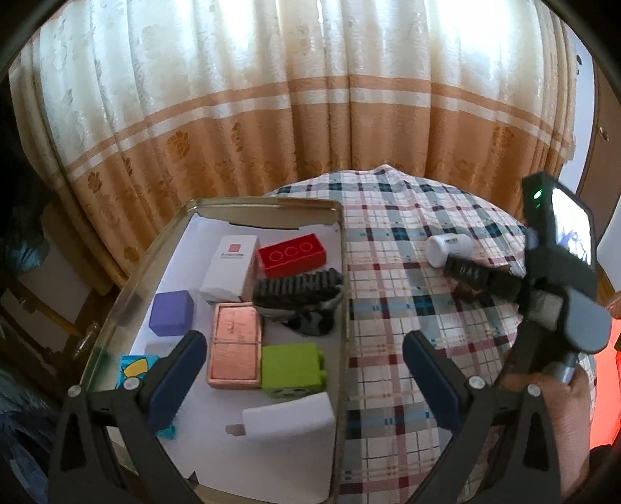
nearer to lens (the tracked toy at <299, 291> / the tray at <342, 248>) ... tracked toy
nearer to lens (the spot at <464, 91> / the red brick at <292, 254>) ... red brick at <292, 254>
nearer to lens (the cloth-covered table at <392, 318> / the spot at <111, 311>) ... spot at <111, 311>
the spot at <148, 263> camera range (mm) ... 208
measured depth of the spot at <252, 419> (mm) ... 112
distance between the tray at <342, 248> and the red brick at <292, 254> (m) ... 0.050
